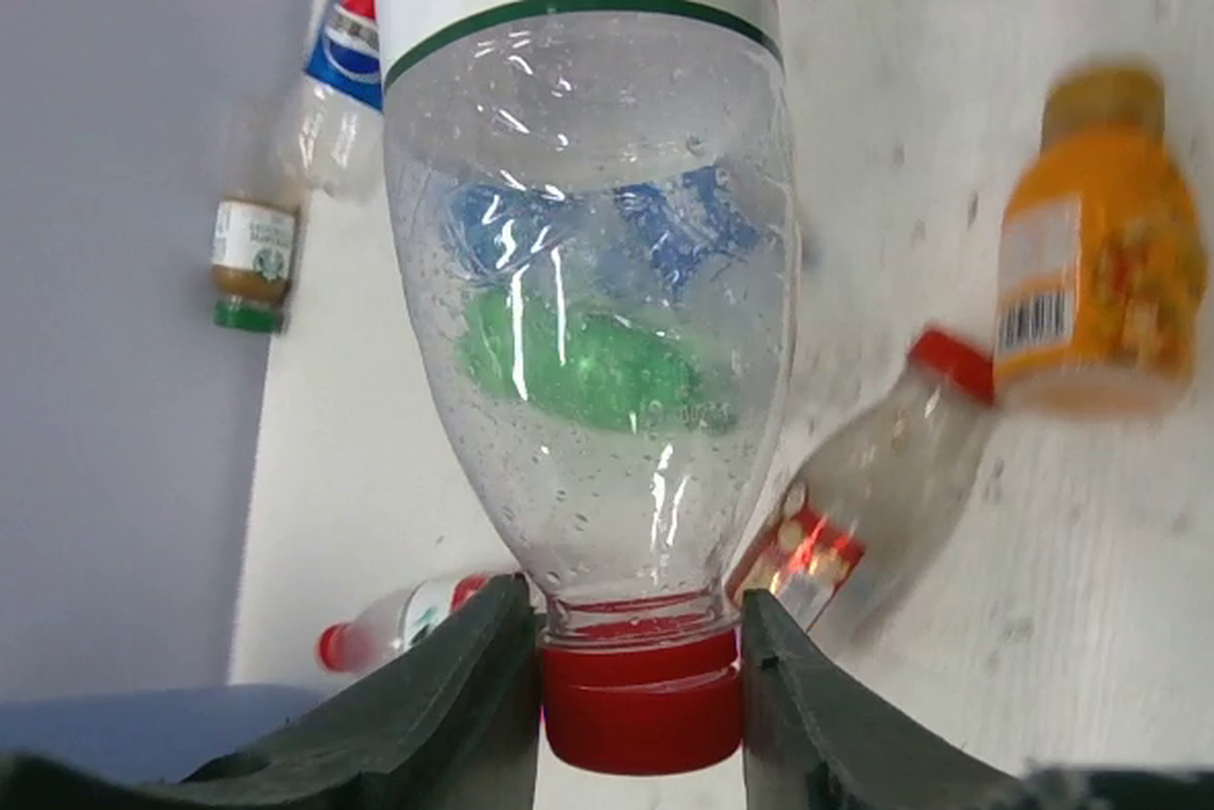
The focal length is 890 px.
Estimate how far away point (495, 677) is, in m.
0.105
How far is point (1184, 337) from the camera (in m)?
0.281
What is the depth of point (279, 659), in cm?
67.3
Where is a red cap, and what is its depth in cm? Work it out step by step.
Location: (640, 706)
Opposite edges: (637, 648), (650, 774)
Apparent span = sqrt((650 - 637)**2 + (774 - 648)**2) = 127 px
Actual span ~ 1.8 cm
Distance from the camera = focal length * actual span / apparent span = 890 * 1.8 / 127 = 12.6 cm
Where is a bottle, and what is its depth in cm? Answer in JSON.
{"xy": [1100, 234], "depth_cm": 28.1}
